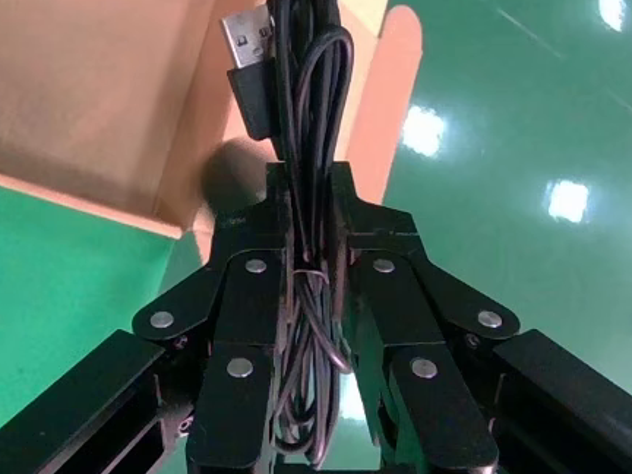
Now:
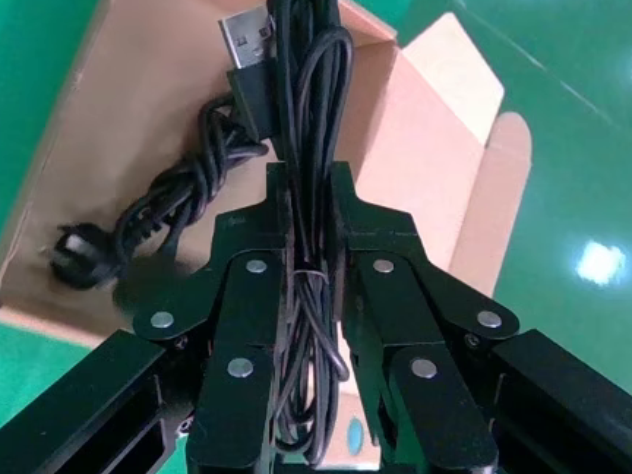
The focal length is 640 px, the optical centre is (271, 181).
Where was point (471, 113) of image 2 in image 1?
[363, 6]
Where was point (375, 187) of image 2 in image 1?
hidden
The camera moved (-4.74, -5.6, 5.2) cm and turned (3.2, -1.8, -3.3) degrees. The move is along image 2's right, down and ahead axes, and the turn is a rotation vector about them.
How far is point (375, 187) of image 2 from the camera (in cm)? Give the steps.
Match in image 1: hidden, so can't triangulate
Depth ~ 42.9 cm
